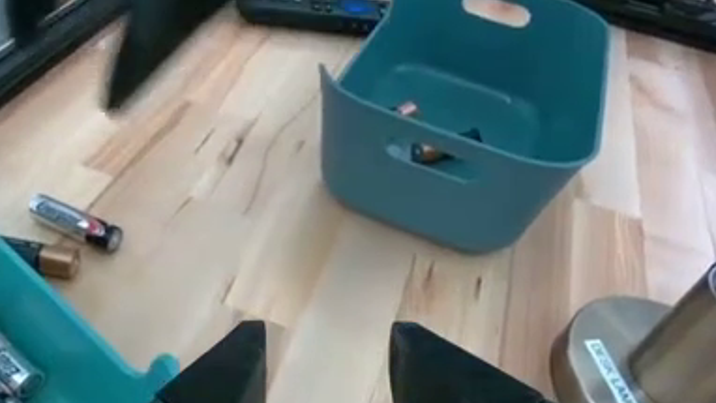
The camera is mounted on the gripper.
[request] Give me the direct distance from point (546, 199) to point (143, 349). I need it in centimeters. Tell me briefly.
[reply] Taking depth into account, point (546, 199) and point (143, 349) are 20.9 cm apart.
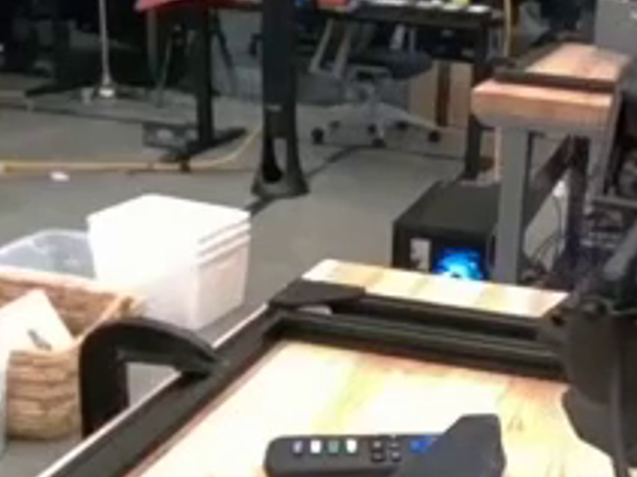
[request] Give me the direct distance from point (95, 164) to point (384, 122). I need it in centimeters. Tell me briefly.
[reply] Taking depth into account, point (95, 164) and point (384, 122) are 125.2 cm apart.
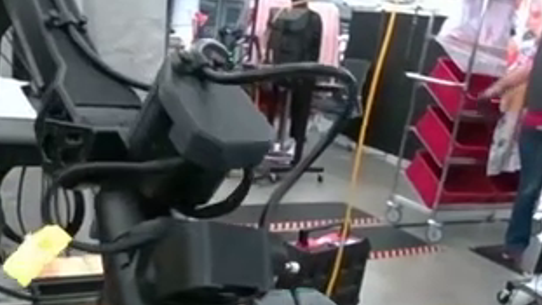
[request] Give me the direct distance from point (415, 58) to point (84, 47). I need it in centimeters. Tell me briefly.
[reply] Taking depth into account, point (415, 58) and point (84, 47) are 458.4 cm apart.
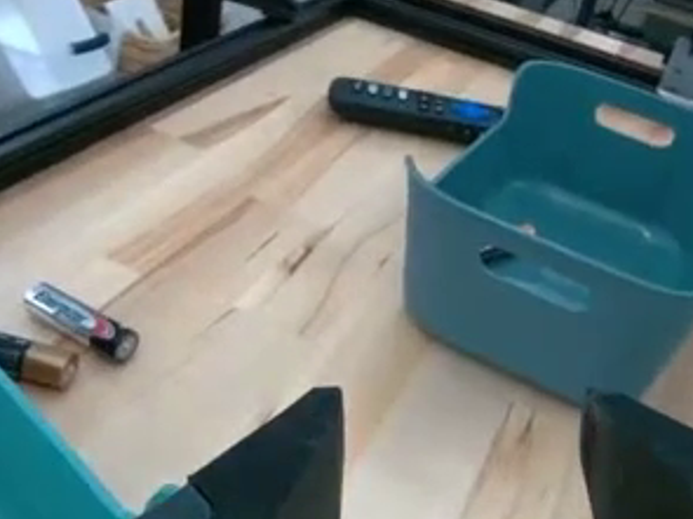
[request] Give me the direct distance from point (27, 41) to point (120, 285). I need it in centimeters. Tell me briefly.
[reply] Taking depth into account, point (27, 41) and point (120, 285) are 185.6 cm apart.
